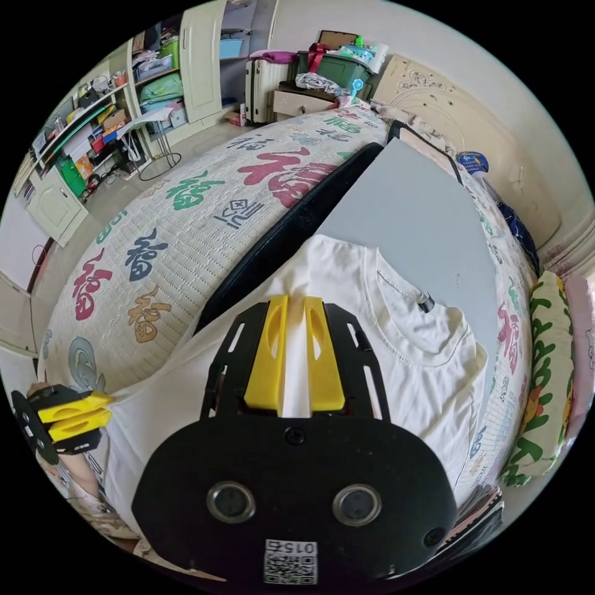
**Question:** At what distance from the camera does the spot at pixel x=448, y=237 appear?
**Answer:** 39.7cm

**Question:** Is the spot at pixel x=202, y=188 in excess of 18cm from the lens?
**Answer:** yes

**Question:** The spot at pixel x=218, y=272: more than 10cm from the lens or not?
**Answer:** yes

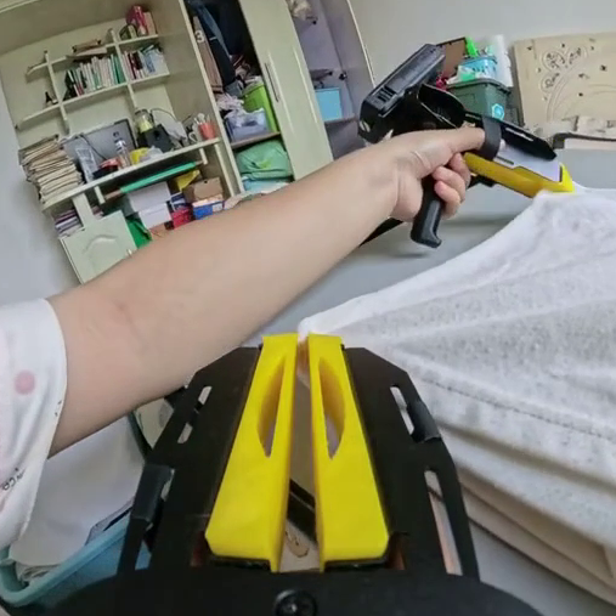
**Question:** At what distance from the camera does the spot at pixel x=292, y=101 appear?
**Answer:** 328.2cm

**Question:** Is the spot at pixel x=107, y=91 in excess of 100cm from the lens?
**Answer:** yes

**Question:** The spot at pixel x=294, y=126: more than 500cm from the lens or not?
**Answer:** no

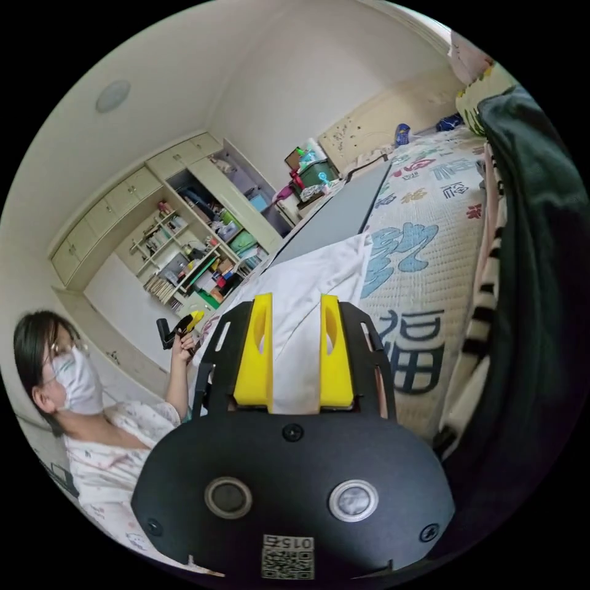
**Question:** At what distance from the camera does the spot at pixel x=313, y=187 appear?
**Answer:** 253.0cm

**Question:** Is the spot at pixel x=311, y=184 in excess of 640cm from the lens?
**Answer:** no

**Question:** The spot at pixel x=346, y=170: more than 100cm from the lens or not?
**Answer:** yes

